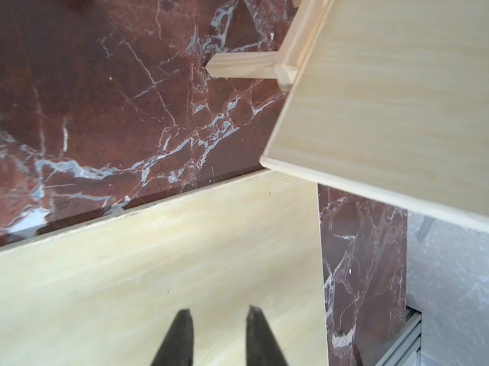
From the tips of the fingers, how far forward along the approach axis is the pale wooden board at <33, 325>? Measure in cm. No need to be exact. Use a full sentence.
Ignoring sideways offset, the pale wooden board at <33, 325> is ahead of the fingertips along the approach axis by 4 cm.

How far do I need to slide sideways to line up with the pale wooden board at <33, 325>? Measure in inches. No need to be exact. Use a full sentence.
The side-to-side move that centers the gripper on the pale wooden board at <33, 325> is 4 in left.

